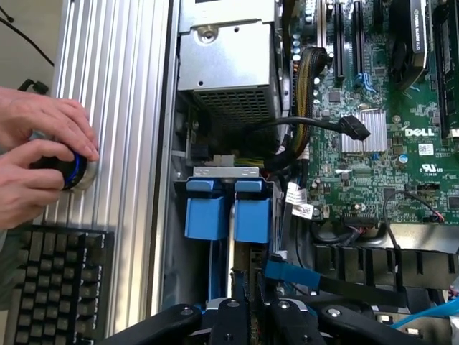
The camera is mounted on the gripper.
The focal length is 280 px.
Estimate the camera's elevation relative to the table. ~33.7 cm
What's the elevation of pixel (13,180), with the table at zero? ~10.1 cm
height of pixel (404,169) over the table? ~1.8 cm
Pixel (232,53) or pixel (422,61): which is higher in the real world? pixel (232,53)
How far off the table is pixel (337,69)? ~2.8 cm
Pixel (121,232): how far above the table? ~0.0 cm
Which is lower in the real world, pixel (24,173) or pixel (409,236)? pixel (409,236)
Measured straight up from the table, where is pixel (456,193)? ~1.8 cm
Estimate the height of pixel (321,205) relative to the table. ~1.9 cm
